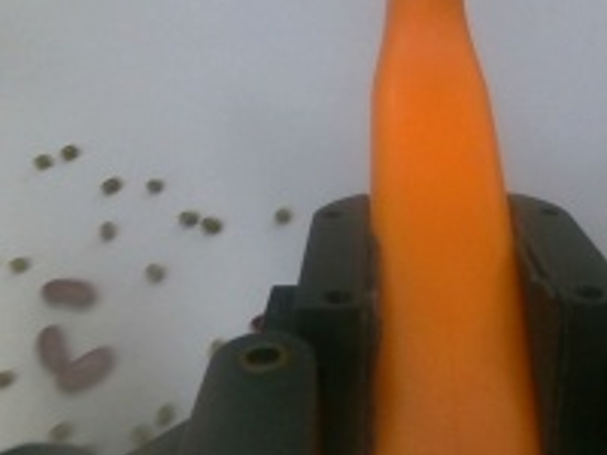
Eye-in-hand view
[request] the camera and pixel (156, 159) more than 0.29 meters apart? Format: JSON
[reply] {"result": false}
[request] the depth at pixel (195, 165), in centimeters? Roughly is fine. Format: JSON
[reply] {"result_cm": 23}
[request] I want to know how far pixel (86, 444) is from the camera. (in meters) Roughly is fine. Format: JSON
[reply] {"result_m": 0.17}
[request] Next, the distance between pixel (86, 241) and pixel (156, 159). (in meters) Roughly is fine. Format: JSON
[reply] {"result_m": 0.04}
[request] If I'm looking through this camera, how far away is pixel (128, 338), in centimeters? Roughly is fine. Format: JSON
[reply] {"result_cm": 19}
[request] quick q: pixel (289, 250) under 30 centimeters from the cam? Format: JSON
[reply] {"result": true}
